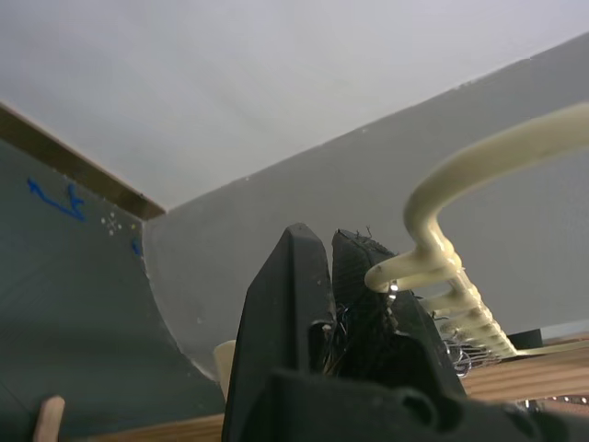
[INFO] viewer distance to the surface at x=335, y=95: 81.1 centimeters.
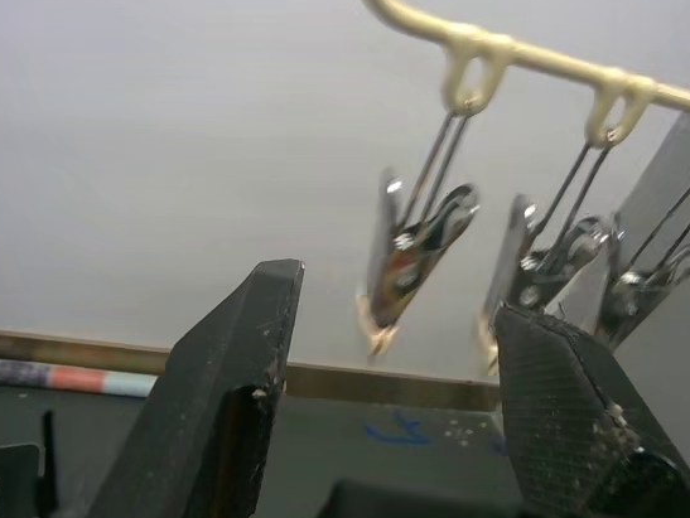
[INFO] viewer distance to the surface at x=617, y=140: 19.3 centimeters.
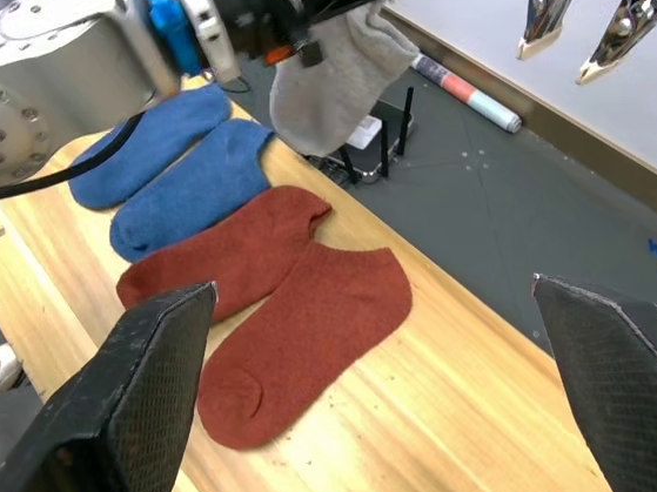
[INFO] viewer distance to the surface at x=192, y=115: 46.8 centimeters.
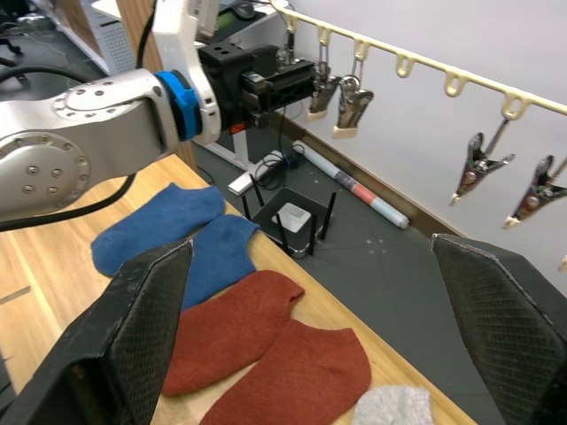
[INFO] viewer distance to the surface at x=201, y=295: 38.8 centimeters.
